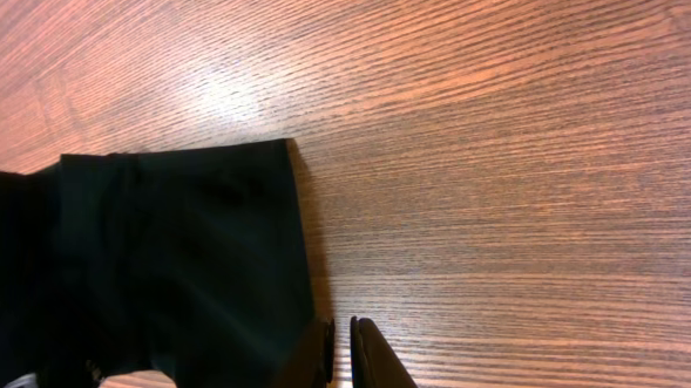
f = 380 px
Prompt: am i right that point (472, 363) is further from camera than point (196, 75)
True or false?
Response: false

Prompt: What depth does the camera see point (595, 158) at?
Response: 15.7 cm

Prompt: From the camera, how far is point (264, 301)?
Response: 24.1 cm

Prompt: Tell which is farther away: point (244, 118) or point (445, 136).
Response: point (244, 118)

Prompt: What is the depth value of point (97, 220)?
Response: 28.7 cm

